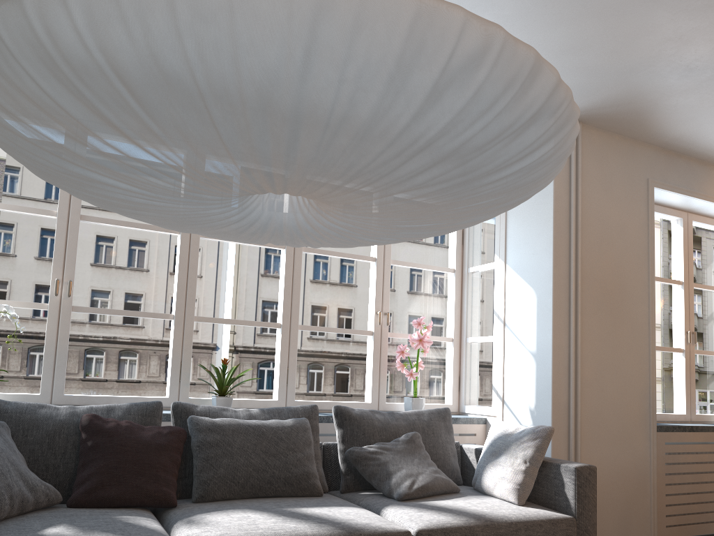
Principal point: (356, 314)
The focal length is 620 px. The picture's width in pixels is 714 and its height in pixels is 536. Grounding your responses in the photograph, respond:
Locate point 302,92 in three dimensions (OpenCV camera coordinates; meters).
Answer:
(-0.09, -0.37, 1.04)

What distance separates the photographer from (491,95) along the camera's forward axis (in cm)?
111

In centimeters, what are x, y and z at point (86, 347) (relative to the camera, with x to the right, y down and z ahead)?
(-2395, 297, 5466)

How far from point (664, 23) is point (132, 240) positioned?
189 feet

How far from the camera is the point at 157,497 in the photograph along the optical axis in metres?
2.73

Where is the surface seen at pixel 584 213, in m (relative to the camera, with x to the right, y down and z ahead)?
(1.50, -0.66, 4.07)

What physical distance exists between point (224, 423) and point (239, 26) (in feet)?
7.94

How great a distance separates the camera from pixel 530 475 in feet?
10.5

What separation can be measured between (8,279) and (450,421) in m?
59.0

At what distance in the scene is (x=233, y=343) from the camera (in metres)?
53.9

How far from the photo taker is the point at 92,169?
136 centimetres

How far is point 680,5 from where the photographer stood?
2.81m

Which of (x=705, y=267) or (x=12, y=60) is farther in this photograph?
(x=705, y=267)

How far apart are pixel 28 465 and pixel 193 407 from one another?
31.3 inches

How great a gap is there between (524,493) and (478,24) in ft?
8.73

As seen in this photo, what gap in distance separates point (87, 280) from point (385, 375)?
56.5 metres

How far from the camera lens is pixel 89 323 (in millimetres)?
54927

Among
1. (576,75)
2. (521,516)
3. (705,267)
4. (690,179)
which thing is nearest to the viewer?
(521,516)

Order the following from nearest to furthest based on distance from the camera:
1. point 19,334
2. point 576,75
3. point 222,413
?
1. point 222,413
2. point 576,75
3. point 19,334

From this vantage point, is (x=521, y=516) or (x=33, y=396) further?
(x=33, y=396)

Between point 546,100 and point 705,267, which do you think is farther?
point 705,267

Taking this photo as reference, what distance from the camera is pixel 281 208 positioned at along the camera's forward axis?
171 centimetres

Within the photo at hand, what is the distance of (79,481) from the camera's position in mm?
2690
